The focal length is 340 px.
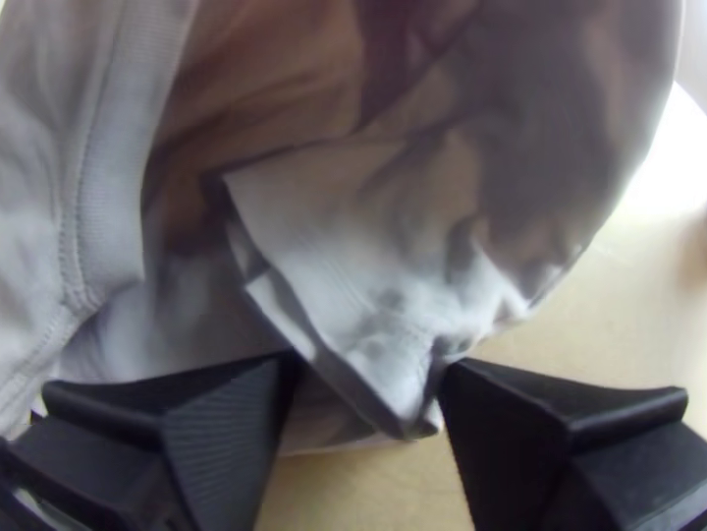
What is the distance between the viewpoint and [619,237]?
0.148 metres

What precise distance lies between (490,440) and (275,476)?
81 mm

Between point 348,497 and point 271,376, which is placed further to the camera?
point 348,497

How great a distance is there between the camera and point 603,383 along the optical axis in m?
0.121

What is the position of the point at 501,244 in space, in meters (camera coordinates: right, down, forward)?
(0.049, -0.007, 0.105)

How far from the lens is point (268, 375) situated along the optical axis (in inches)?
3.09

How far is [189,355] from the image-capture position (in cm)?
10.7

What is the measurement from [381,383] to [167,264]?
92 millimetres

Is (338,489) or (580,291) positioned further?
(580,291)

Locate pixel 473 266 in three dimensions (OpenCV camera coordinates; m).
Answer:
(0.037, 0.000, 0.101)

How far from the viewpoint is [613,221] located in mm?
152

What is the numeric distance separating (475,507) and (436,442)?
4.6 cm

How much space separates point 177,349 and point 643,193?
27.8cm

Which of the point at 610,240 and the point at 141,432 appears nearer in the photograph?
the point at 141,432

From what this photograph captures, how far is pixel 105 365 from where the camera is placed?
99 millimetres

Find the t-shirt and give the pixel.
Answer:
(349,256)

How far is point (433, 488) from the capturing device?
0.105m

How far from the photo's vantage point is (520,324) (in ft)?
0.419
